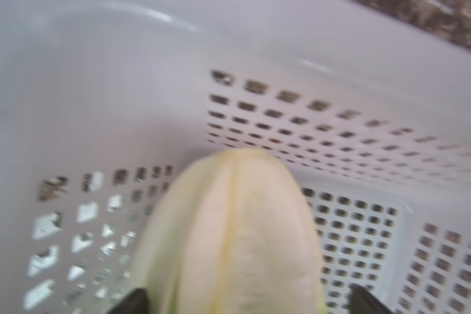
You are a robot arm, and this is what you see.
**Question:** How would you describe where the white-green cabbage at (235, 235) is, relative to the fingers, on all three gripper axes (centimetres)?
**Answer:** Left 0.4 cm, up 3.0 cm, forward 0.5 cm

